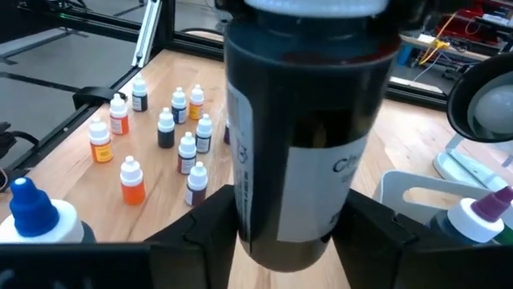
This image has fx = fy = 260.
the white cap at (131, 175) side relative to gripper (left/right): left
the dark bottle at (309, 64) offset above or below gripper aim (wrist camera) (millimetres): up by 53
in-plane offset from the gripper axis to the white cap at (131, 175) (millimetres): left by 118, down by 44
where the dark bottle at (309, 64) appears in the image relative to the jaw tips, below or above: above
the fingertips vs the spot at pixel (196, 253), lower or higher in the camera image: higher
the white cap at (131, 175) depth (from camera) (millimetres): 218
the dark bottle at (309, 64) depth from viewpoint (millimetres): 47
